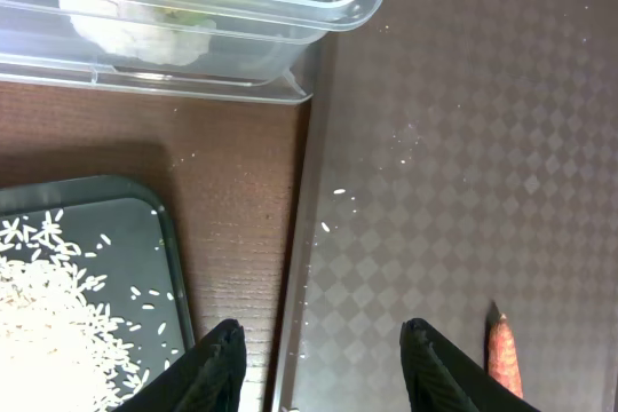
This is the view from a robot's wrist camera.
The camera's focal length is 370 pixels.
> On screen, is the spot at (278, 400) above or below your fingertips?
In the photo, the spot at (278, 400) is below the fingertips.
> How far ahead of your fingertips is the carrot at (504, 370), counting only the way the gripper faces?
10.3 cm in the pointing direction.
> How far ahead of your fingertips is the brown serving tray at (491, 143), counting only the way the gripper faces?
18.6 cm in the pointing direction.
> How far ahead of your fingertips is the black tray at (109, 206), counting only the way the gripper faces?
10.1 cm in the pointing direction.
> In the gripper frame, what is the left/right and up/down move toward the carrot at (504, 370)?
Go 12.4 cm right and 13.4 cm down.
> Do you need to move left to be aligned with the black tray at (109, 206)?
yes
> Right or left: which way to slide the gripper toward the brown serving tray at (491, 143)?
The brown serving tray at (491, 143)? right.
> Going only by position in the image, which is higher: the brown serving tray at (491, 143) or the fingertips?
In the image, the brown serving tray at (491, 143) appears higher than the fingertips.
